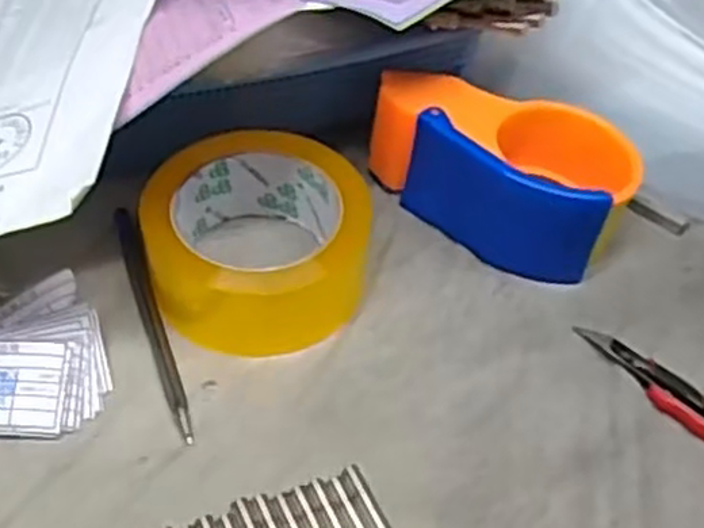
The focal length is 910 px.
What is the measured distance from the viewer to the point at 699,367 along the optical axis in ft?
1.417

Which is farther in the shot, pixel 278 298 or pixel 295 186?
pixel 295 186

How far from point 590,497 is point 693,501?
43 millimetres

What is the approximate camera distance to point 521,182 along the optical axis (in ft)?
1.416

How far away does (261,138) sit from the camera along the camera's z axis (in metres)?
0.449

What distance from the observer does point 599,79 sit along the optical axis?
540mm

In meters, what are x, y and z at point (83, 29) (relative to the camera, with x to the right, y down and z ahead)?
(-0.127, -0.111, 0.425)

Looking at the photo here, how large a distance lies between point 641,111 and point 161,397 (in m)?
0.319

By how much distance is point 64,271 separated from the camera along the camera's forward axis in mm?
435

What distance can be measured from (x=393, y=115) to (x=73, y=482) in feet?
0.783

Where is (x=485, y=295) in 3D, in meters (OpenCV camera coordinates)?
(0.067, 0.016, 0.456)

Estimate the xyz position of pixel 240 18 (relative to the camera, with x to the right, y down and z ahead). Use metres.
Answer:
(-0.047, -0.103, 0.380)

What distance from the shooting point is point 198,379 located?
1.355 feet

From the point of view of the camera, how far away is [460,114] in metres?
0.457

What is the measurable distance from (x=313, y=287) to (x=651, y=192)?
204mm

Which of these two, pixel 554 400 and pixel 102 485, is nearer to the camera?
pixel 102 485

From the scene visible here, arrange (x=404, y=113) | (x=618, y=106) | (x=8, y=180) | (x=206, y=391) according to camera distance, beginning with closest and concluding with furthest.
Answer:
(x=8, y=180) → (x=206, y=391) → (x=404, y=113) → (x=618, y=106)

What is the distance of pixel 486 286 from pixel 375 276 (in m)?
0.056

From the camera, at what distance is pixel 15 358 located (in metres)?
0.400

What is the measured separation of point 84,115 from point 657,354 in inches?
11.19

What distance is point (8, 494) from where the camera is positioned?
1.214 ft

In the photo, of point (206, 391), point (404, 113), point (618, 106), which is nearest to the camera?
point (206, 391)

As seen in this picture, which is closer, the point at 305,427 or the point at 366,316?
the point at 305,427
